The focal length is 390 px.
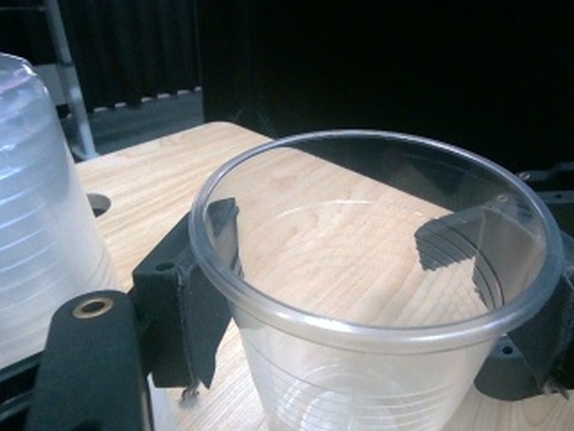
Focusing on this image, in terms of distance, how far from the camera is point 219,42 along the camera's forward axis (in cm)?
144.7

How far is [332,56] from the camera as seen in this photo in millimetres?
1091

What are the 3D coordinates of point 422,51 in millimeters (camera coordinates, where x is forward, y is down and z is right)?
(874, -380, 314)

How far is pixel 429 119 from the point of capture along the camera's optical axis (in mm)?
914

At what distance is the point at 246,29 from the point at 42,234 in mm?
1383

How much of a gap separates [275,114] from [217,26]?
38.6 centimetres

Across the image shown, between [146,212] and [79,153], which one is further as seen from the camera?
[79,153]

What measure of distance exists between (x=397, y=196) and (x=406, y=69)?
90.7cm

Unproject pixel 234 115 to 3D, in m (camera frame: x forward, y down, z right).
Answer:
(1.545, -0.389, -0.202)

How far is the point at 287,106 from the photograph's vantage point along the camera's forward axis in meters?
1.32

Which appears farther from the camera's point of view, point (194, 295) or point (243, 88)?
point (243, 88)

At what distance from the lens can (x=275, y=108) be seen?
54.12 inches

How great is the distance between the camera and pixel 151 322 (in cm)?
7.4

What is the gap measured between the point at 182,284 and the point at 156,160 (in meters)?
0.42

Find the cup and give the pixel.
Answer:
(373, 297)

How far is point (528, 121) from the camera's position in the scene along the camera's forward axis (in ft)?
2.46

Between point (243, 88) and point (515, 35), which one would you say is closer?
point (515, 35)

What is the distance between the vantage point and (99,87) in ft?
6.81
